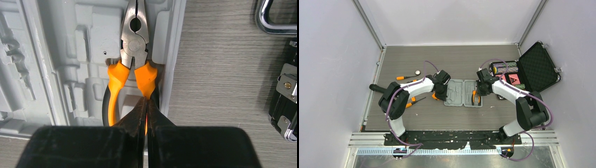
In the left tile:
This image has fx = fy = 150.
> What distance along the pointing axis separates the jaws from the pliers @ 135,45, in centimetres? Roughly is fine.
roughly 3 centimetres
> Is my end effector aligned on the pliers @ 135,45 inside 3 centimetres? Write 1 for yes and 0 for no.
0
